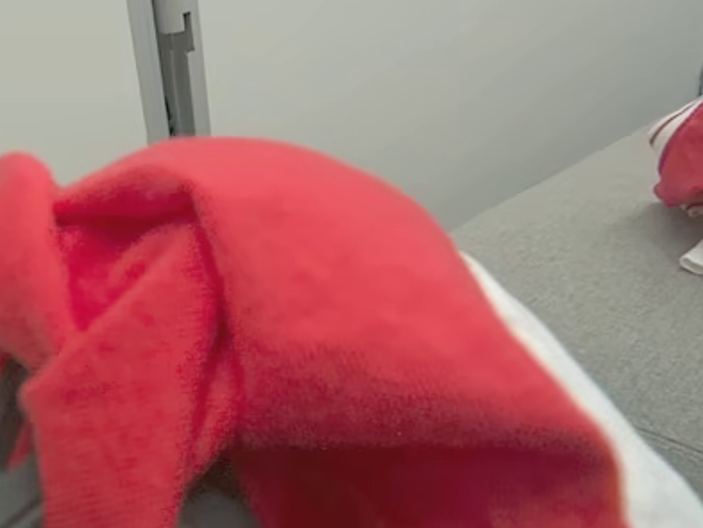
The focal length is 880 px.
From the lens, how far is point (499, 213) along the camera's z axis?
719 millimetres

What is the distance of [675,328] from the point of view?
52.4 cm

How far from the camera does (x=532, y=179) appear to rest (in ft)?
4.169

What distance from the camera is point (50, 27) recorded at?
0.659 m

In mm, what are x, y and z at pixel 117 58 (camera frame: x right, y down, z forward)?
(-192, -174, 716)

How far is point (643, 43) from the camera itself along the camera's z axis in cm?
139.1

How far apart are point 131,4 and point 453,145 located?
50.3 centimetres

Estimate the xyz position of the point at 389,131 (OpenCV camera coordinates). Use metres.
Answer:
(0.038, -0.146, 1.018)

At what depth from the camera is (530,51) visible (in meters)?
1.181

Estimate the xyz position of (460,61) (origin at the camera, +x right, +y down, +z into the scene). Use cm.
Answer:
(11.9, -23.2, 107.9)

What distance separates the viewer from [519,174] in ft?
4.085

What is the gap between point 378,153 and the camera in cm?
100.9

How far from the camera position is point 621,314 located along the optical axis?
543mm
